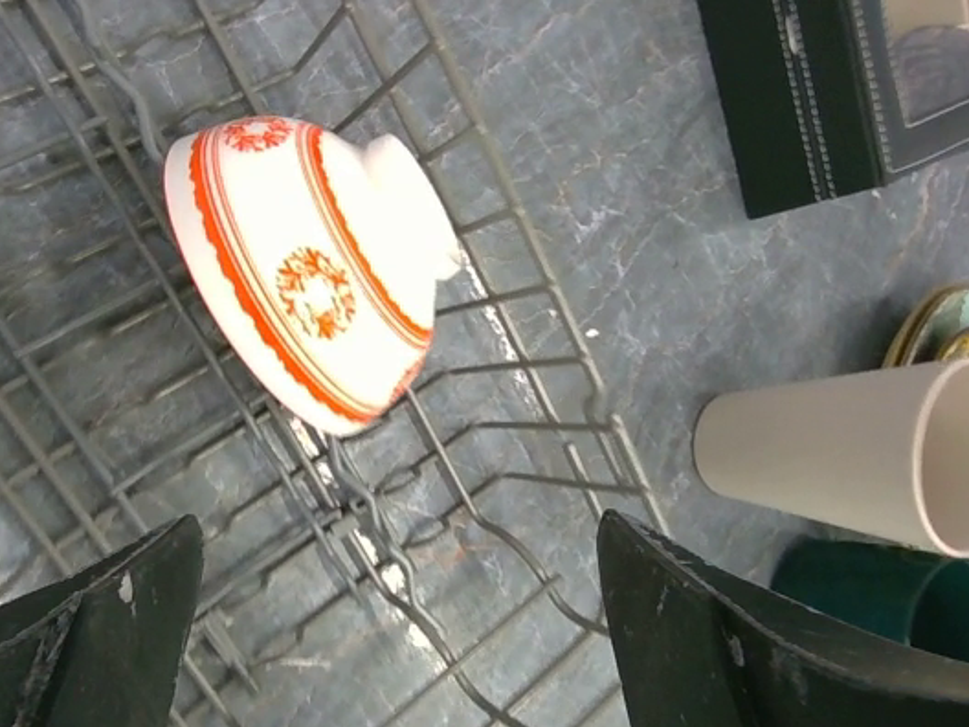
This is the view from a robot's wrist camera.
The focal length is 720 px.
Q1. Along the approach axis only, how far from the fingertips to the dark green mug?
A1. Roughly 98mm ahead of the tips.

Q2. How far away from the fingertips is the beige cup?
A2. roughly 259mm

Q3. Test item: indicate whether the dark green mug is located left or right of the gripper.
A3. It's right for the dark green mug.

